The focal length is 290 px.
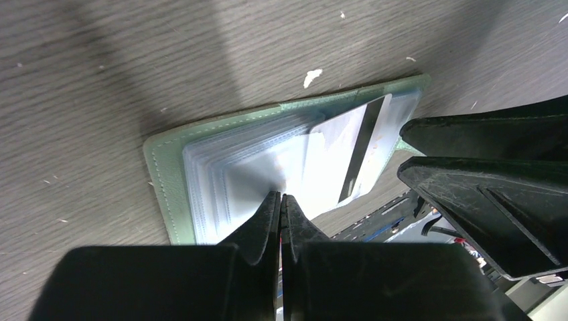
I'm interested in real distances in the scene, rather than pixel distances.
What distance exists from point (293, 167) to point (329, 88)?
42mm

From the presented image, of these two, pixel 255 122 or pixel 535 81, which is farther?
pixel 535 81

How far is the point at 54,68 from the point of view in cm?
7.7

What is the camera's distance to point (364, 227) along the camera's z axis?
312 millimetres

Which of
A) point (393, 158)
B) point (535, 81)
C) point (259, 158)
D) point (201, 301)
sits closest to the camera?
point (201, 301)

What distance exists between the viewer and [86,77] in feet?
0.27

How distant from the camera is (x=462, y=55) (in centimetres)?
17.8

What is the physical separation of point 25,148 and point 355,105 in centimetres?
13.3

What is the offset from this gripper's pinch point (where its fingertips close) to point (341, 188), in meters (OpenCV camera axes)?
(0.040, 0.000, 0.043)

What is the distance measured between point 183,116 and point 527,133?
0.17m

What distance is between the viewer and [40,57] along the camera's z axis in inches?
2.93

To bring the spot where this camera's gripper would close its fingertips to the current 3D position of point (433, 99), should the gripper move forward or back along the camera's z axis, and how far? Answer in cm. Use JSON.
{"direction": "forward", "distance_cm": 4.8}

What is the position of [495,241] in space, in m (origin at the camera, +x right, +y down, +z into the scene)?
(0.111, 0.042, 0.150)

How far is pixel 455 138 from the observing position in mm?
162

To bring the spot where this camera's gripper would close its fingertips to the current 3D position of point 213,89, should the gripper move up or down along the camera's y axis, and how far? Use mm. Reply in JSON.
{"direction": "up", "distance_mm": 45}

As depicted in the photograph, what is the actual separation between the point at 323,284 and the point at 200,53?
87 millimetres

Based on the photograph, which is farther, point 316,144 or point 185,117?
point 316,144

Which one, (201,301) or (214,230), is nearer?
(201,301)

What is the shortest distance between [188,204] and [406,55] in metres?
0.13

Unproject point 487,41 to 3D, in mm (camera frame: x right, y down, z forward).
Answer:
(129, -77, 181)

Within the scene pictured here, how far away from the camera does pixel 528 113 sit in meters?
0.15

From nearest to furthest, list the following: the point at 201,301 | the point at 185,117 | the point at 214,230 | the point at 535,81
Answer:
1. the point at 201,301
2. the point at 185,117
3. the point at 214,230
4. the point at 535,81

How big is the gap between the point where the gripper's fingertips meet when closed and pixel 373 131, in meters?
0.07

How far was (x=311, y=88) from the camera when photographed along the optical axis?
132 mm

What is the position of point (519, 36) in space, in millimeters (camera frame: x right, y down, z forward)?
(163, -87, 198)

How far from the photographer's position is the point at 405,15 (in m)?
0.13

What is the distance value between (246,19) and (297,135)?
55 millimetres
